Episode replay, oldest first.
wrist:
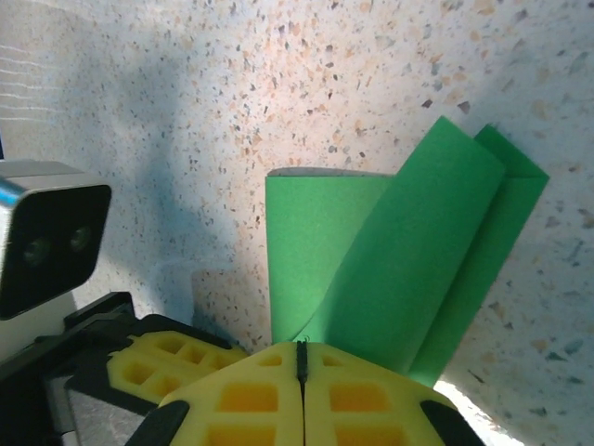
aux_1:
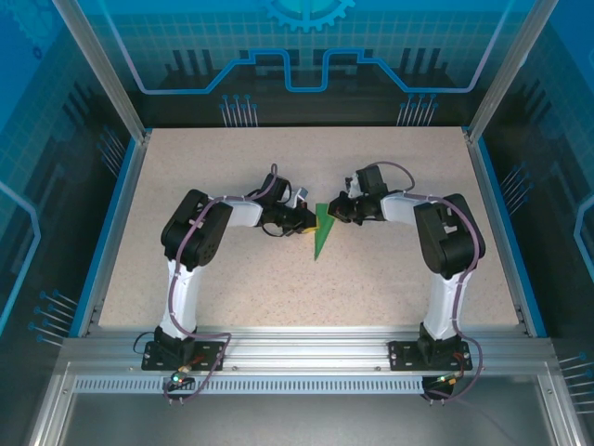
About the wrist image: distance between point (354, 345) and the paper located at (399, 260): 2.3 cm.
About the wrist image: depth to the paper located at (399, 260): 7.2 cm.
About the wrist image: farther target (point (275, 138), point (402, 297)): Point (275, 138).
